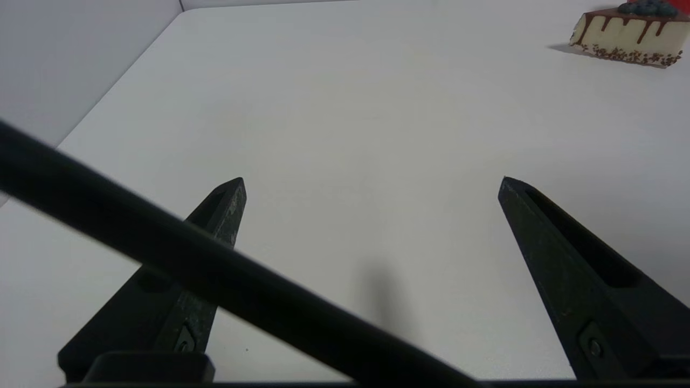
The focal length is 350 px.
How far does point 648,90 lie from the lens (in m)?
0.32

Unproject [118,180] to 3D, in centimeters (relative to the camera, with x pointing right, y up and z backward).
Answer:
(-17.1, 1.2, -26.1)

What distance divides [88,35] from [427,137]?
34.1cm

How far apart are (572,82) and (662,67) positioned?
0.336 feet

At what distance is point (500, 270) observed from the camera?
0.638 feet

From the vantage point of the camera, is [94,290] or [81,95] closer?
[94,290]

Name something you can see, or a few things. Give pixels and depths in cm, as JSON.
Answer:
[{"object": "cake", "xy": [627, 33], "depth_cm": 34.6}]

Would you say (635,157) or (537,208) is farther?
(635,157)

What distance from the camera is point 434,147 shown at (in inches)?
10.75

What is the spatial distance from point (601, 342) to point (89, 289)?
0.24 m

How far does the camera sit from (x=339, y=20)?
0.48 m

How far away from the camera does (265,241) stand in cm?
21.6

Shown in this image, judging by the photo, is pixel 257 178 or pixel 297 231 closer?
pixel 297 231

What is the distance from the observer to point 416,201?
0.23 metres

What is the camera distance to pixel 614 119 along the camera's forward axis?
291 millimetres

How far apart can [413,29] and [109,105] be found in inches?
14.21

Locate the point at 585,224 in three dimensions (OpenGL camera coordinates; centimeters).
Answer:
(15.0, -1.8, -21.4)

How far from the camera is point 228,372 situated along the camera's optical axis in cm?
16.2
